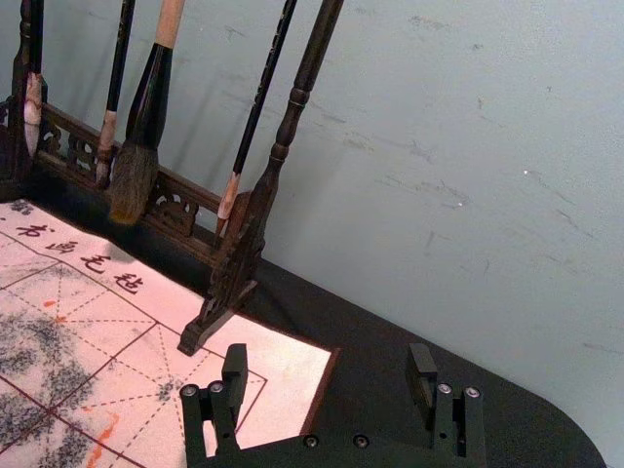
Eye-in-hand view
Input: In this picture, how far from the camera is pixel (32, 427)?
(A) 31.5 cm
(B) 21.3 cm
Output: (B)
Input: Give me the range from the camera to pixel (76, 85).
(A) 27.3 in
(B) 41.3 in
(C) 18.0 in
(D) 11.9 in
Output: (C)
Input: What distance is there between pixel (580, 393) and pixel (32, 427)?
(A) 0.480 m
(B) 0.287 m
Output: (A)
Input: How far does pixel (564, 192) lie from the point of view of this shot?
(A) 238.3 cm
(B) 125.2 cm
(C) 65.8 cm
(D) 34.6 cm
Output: (D)
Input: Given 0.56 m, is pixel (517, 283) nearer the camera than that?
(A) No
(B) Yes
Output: (B)
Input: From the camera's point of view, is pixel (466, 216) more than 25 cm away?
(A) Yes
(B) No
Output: (A)
